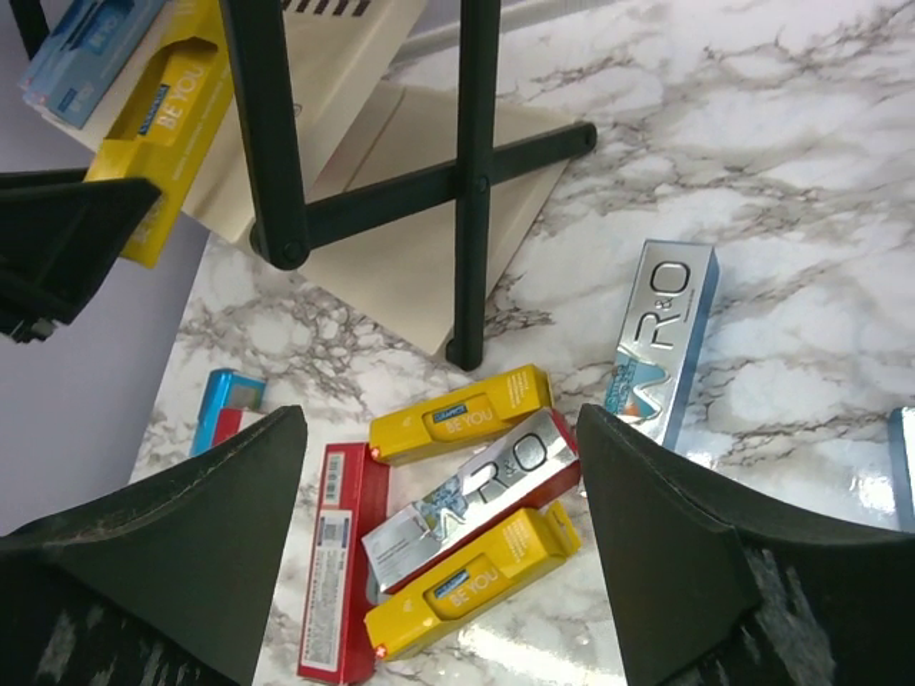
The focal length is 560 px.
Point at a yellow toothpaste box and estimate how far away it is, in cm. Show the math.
Location: (157, 142)
Edges: (124, 107), (210, 146)
Size in the image = √((210 − 124)² + (146 − 107)²) = 94 px
Real size ≈ 5.0 cm
Distance = focal length × real size / size in the image = 560 × 5.0 / 94 = 29.8 cm
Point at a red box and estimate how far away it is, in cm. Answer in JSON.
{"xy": [335, 653], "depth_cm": 43.1}
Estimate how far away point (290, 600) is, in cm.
52.1
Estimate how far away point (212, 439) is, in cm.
57.2
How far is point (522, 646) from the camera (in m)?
0.400
